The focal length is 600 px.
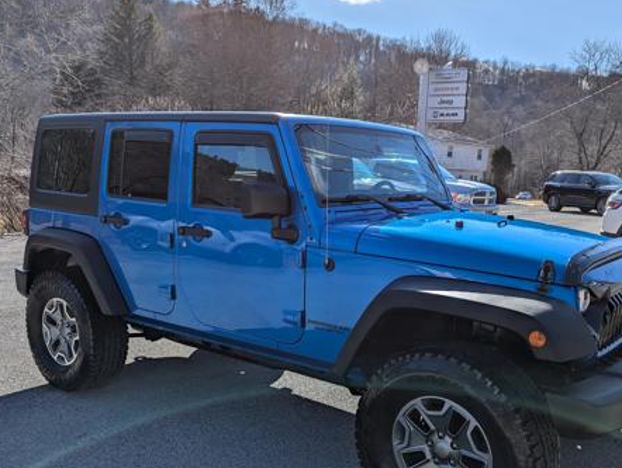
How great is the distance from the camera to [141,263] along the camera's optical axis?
3937 mm

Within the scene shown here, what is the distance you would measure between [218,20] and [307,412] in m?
57.6

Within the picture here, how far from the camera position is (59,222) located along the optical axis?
177 inches

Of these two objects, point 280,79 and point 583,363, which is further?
point 280,79

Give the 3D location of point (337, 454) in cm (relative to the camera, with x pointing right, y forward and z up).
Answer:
(15, 340, -128)

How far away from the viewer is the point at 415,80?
6128cm

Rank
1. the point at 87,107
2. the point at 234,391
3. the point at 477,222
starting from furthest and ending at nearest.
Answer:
the point at 87,107, the point at 234,391, the point at 477,222

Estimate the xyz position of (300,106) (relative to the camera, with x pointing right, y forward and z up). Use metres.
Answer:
(-0.81, 51.41, 10.68)

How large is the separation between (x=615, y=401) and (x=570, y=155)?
5931 centimetres

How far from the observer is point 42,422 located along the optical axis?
385 cm

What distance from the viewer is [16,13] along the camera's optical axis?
18.2 metres

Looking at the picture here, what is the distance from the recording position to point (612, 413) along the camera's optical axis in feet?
7.48

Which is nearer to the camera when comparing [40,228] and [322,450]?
[322,450]

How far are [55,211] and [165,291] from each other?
1295 millimetres

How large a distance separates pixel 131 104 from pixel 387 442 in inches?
1498

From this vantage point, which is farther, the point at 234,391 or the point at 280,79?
the point at 280,79

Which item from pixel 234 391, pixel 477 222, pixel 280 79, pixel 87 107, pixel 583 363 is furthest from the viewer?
pixel 280 79

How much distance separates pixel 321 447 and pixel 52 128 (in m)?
3.06

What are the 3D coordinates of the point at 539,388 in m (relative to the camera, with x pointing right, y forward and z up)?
(0.96, 2.43, -0.65)

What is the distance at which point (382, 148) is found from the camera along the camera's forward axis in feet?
12.3

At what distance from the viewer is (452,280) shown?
2.62m

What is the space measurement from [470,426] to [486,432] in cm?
11

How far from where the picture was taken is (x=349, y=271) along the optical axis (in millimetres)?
2922
